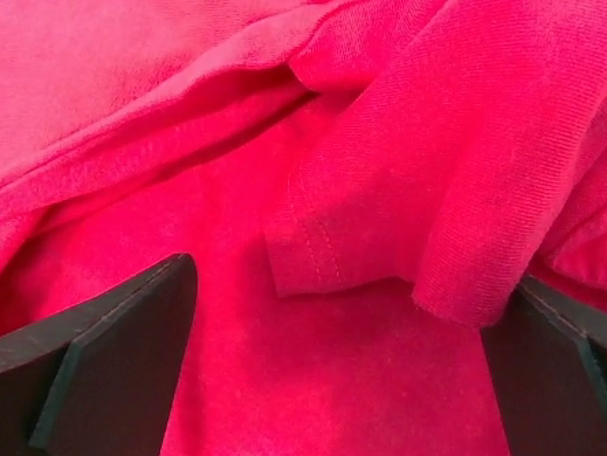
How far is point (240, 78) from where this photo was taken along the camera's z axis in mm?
156

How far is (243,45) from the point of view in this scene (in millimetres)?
148

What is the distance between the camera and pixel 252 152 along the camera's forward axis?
181mm

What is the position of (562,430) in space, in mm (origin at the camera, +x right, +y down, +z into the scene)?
(44, 34, 90)

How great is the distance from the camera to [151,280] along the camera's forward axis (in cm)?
12.5

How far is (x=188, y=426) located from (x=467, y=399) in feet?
0.305

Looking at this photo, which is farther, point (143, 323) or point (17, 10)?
point (17, 10)

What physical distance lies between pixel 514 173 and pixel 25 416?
0.097 meters

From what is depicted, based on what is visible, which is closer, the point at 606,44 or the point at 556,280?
the point at 606,44

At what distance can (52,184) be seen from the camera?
0.157 m

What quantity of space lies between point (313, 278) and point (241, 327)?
0.105 feet

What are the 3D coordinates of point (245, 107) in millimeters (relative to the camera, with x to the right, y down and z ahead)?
(-18, -37, 166)

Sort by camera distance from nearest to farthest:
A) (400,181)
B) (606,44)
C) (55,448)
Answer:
(55,448) → (606,44) → (400,181)

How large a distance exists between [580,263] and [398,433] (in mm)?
81

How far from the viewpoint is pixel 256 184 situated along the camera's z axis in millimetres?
180

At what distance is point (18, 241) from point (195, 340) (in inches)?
2.46

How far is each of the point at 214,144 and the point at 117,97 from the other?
0.108 ft

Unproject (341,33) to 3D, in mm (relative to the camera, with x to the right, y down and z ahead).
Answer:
(11, -53, 145)

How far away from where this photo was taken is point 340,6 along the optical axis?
14.9cm

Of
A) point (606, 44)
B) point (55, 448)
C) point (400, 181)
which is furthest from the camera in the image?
point (400, 181)

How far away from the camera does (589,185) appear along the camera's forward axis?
152mm

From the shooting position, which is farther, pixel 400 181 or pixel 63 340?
pixel 400 181

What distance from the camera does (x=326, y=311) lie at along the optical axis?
17.9 centimetres
